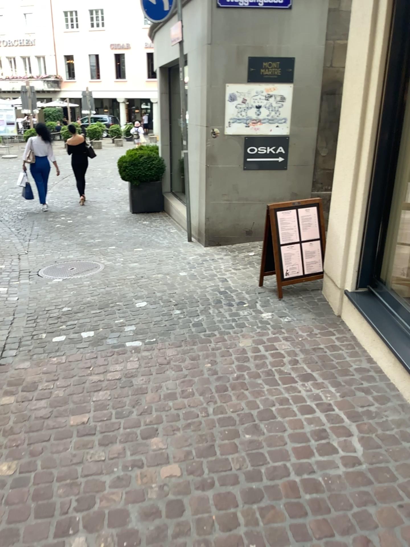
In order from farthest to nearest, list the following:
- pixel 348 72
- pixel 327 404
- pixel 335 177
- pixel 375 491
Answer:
pixel 335 177
pixel 348 72
pixel 327 404
pixel 375 491

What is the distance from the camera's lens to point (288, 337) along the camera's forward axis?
133 inches

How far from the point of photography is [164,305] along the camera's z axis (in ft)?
13.2

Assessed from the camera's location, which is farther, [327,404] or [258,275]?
[258,275]

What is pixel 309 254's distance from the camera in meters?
4.19

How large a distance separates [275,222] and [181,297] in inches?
43.1

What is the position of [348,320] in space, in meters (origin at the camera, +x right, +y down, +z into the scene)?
(1.10, 0.41, 3.48)

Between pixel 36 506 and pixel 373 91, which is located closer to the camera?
pixel 36 506

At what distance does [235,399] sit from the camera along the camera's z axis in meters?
2.61

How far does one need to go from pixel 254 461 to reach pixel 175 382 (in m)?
0.85

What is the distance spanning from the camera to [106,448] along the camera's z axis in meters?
2.23

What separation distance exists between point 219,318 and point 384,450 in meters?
1.82

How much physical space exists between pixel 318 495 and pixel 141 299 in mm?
2610

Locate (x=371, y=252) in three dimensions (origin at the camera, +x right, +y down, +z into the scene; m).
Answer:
(1.25, -0.11, 3.38)

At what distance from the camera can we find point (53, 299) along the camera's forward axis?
4.28 meters

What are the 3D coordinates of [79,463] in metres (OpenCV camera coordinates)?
(-0.59, 0.92, 2.13)

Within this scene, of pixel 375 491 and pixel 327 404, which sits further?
pixel 327 404

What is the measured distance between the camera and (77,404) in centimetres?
263

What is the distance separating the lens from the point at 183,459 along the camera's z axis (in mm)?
2139

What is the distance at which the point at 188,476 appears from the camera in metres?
2.03

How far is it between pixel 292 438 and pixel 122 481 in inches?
33.2

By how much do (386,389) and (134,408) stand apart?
1.46 metres

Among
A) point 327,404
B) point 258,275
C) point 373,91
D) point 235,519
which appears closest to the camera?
point 235,519
